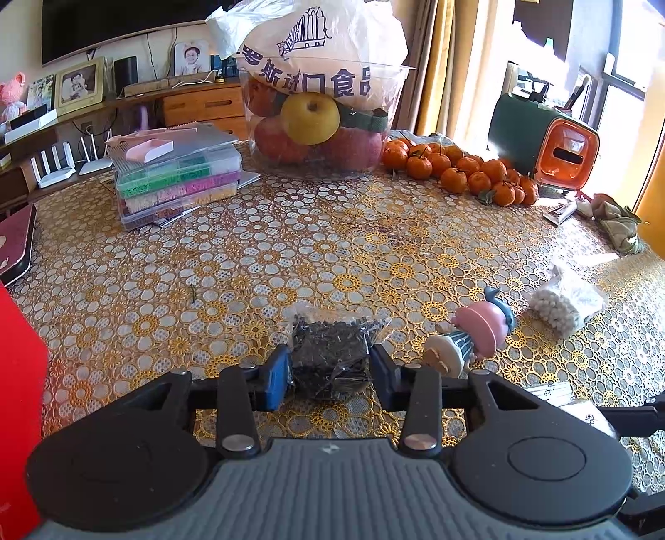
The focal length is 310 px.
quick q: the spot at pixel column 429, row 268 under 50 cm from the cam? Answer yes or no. yes
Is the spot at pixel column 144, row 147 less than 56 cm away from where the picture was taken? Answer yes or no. yes
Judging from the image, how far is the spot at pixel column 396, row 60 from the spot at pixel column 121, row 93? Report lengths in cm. approx. 148.0 cm
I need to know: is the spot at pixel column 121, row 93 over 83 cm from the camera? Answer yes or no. yes
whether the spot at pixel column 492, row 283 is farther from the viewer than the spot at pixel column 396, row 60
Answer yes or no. no
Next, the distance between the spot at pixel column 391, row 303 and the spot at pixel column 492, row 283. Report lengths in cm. approx. 10.1 cm
